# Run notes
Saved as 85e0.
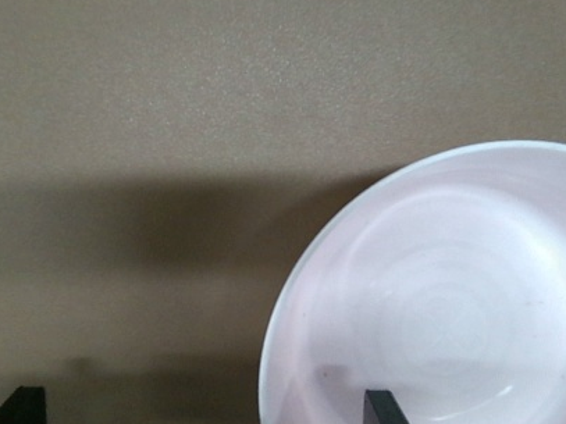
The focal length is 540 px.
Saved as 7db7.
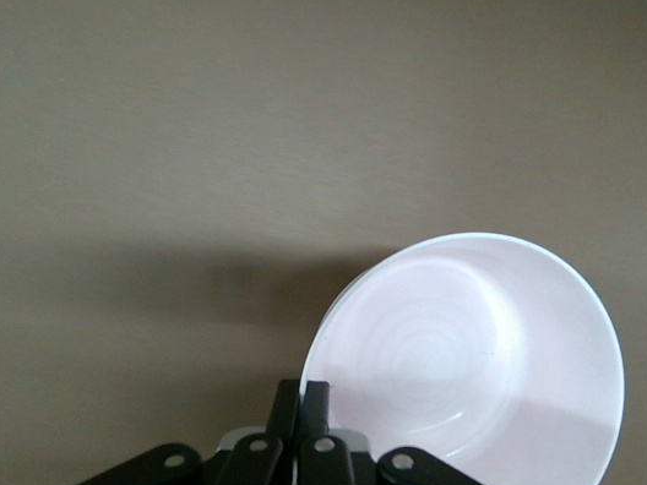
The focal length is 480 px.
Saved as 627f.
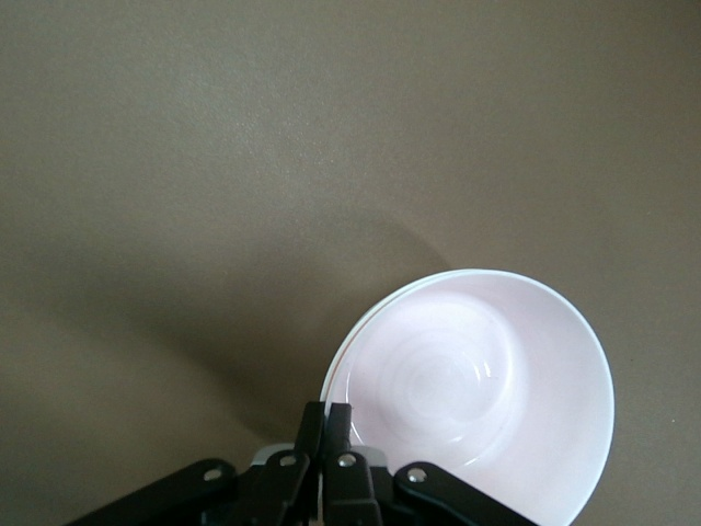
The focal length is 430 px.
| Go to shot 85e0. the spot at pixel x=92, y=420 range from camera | 6.8 inches |
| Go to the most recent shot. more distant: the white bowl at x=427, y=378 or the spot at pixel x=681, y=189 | the spot at pixel x=681, y=189 |
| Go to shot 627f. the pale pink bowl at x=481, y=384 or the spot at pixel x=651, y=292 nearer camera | the pale pink bowl at x=481, y=384 |
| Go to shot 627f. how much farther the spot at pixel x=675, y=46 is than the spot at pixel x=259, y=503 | 5.1 inches |
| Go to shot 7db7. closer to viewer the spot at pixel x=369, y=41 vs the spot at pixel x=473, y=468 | the spot at pixel x=473, y=468 |
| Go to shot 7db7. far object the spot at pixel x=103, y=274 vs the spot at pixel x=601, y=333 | the spot at pixel x=103, y=274 |
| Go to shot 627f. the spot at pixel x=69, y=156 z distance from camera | 7.0 inches |
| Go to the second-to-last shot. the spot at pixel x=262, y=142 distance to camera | 9.3 inches |
